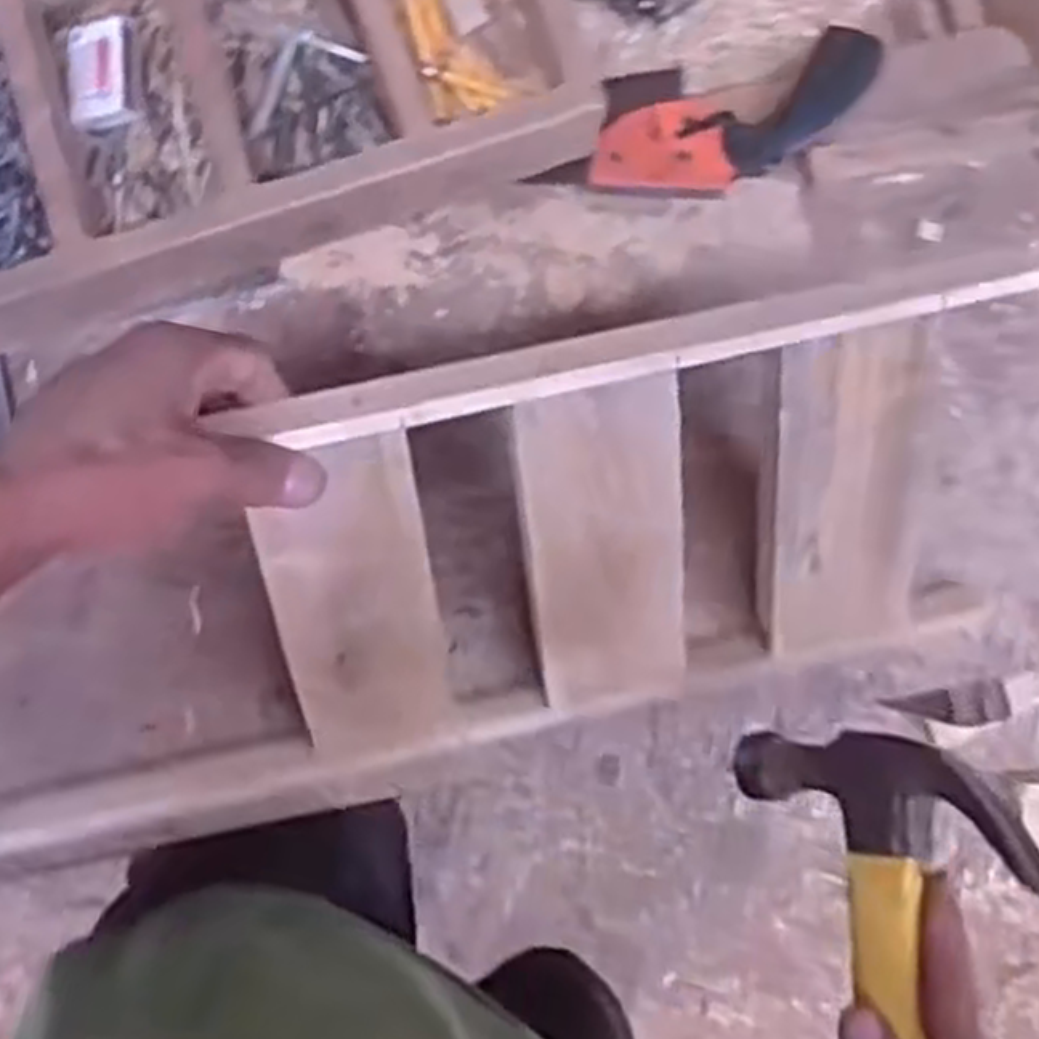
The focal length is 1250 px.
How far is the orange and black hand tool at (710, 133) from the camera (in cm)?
72.1
